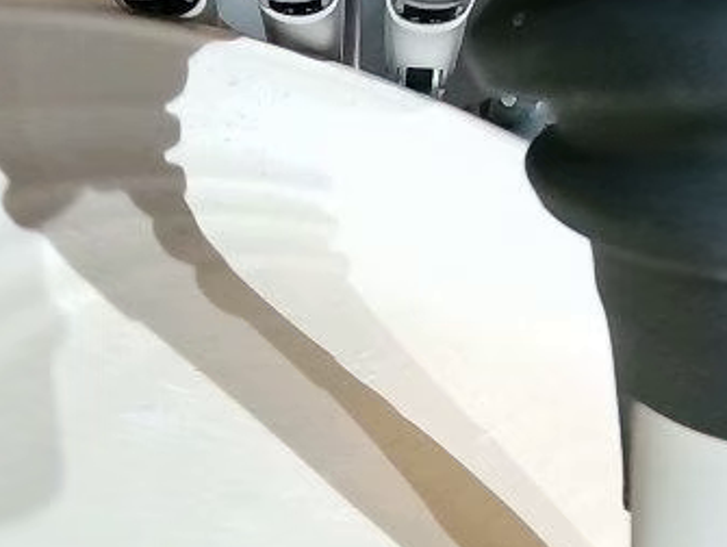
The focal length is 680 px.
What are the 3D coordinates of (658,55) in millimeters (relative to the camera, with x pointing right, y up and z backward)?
(22, 16, -53)

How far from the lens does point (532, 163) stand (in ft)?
0.228

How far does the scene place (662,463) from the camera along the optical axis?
7.4cm

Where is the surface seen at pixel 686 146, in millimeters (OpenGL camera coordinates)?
(26, 10, -56)

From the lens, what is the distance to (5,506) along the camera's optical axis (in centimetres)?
10.5

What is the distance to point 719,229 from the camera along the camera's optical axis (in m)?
0.056

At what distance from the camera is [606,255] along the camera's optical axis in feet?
0.215

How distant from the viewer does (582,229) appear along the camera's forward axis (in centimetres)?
6.5

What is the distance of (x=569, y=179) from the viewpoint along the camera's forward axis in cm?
6.4

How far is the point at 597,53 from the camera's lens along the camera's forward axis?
2.21 inches

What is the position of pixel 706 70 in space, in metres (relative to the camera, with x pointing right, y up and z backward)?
(0.025, 0.015, -0.052)

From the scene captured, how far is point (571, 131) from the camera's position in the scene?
0.064 m
